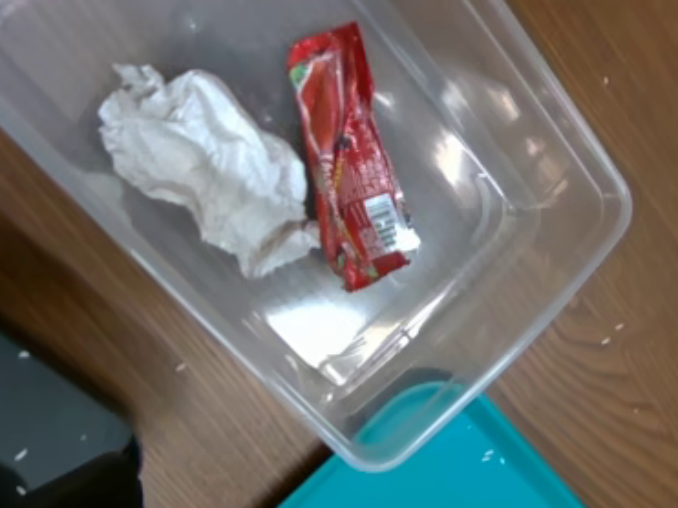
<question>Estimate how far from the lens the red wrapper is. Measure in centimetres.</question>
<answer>33.0</answer>
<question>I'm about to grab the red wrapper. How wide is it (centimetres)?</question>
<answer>4.2</answer>
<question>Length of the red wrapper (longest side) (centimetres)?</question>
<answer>13.2</answer>
